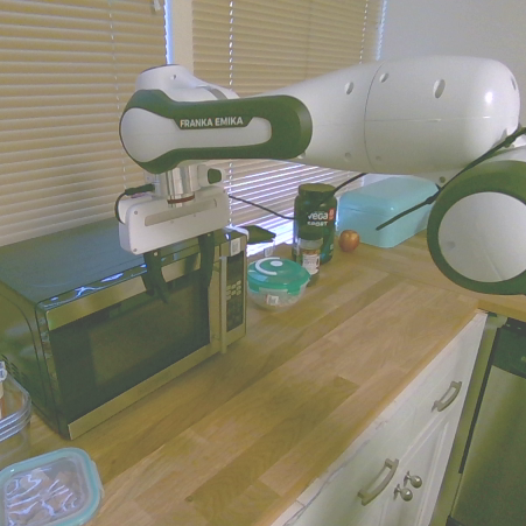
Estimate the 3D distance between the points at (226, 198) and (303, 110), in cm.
33.7
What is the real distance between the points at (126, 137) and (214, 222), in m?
0.251
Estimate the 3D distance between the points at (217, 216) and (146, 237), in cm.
14.0
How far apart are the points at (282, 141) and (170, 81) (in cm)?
25.6
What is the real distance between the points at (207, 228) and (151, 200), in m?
0.118
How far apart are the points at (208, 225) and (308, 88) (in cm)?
34.8
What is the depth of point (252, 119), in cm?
47.0
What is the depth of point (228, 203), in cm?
78.3
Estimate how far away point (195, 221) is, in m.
0.754
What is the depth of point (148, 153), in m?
0.555
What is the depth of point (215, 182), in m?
0.742
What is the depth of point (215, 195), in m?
0.766
